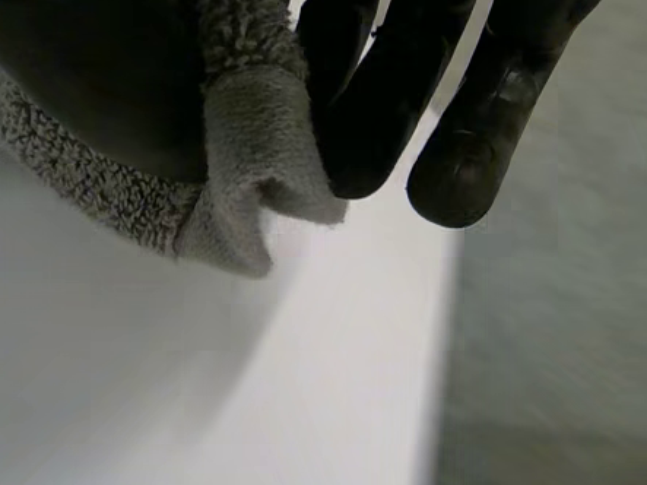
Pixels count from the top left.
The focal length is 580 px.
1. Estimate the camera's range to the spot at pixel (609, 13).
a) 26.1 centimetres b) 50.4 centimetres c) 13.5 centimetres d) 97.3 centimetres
b) 50.4 centimetres
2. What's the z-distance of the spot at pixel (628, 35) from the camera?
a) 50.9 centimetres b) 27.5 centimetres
a) 50.9 centimetres
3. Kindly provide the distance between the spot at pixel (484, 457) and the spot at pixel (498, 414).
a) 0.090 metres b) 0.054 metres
a) 0.090 metres
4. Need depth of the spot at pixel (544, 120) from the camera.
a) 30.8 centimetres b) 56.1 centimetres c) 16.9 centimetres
b) 56.1 centimetres
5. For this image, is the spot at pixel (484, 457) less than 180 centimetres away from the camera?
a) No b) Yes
b) Yes
